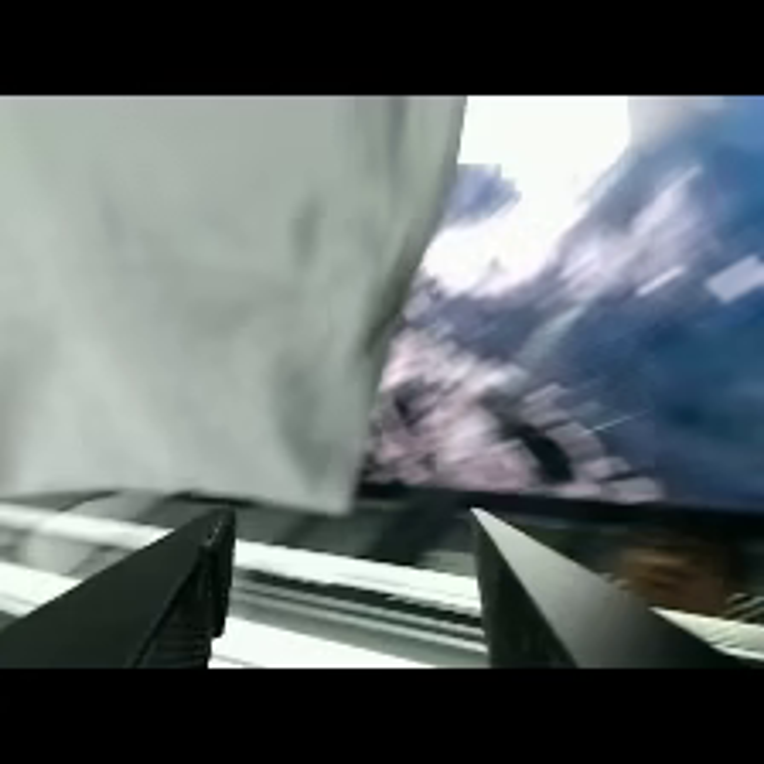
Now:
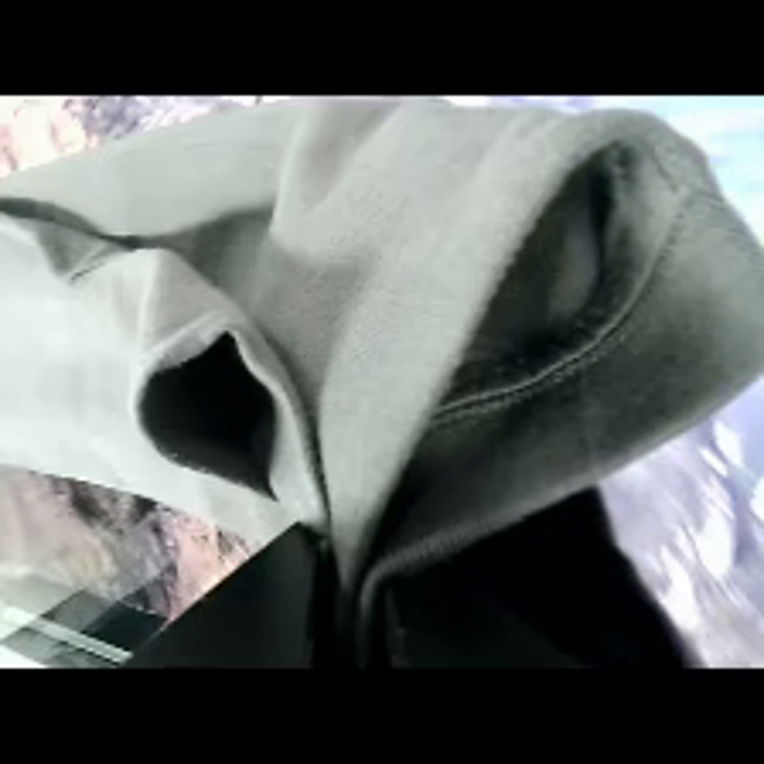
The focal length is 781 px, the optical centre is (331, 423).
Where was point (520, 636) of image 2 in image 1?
on the gripper
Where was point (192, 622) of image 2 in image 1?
on the gripper
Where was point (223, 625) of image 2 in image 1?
on the gripper
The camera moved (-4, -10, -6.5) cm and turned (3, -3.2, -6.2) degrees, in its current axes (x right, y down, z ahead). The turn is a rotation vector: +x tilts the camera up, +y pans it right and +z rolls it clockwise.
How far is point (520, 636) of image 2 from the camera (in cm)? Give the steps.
In image 1: it moves with the camera, so can't triangulate
Depth ~ 10.0 cm
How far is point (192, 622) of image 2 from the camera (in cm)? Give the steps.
In image 1: it moves with the camera, so can't triangulate
Depth ~ 11.6 cm
